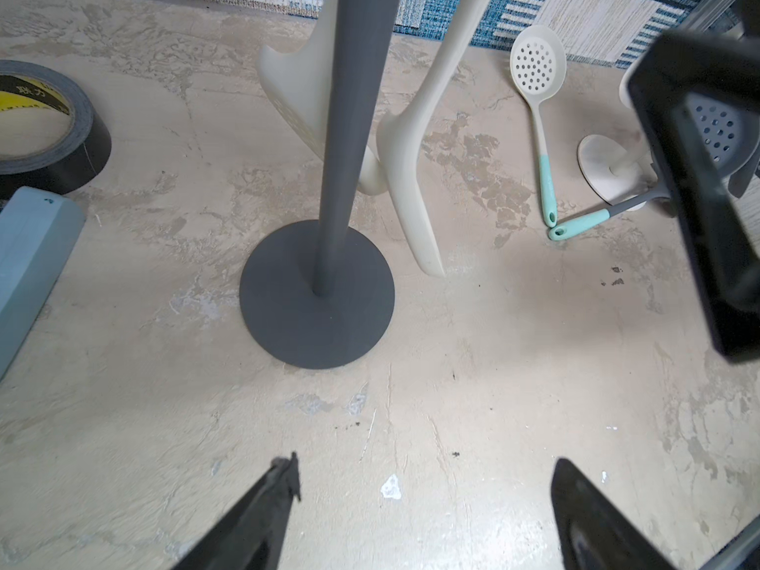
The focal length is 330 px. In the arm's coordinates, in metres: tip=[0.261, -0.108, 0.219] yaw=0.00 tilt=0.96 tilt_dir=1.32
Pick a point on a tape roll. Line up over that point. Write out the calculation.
Tape roll: pixel (53, 176)
Going straight down, the gripper lands at: (343, 461)
Offset right in the picture ≈ -0.237 m
Offset up in the picture ≈ 0.182 m
Picture right, in the arm's axes = (cos(yaw), sin(yaw)) = (cos(0.00), sin(0.00)) = (1.000, 0.000)
Picture up, in the arm's axes = (-sin(yaw), cos(yaw)) = (0.000, 1.000)
Move = offset right * picture right + offset up * picture up = -0.237 * (1.000, 0.000) + 0.182 * (0.000, 1.000) = (-0.237, 0.182) m
Goal = tip + move = (0.261, -0.108) + (-0.237, 0.182) = (0.024, 0.074) m
Length of the move = sqrt((-0.237)^2 + 0.182^2) = 0.299 m
Lined up to begin with (within 0.02 m)? 0.299 >= 0.02, so no
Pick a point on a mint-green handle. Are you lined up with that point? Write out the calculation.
Mint-green handle: pixel (570, 228)
Going straight down, the gripper lands at: (343, 461)
Offset right in the picture ≈ 0.268 m
Offset up in the picture ≈ 0.257 m
Picture right, in the arm's axes = (cos(yaw), sin(yaw)) = (cos(0.00), sin(0.00)) = (1.000, 0.000)
Picture up, in the arm's axes = (-sin(yaw), cos(yaw)) = (0.000, 1.000)
Move = offset right * picture right + offset up * picture up = 0.268 * (1.000, 0.000) + 0.257 * (0.000, 1.000) = (0.268, 0.257) m
Goal = tip + move = (0.261, -0.108) + (0.268, 0.257) = (0.529, 0.149) m
Length of the move = sqrt(0.268^2 + 0.257^2) = 0.371 m
Lined up (within 0.02 m)? 0.371 >= 0.02, so no
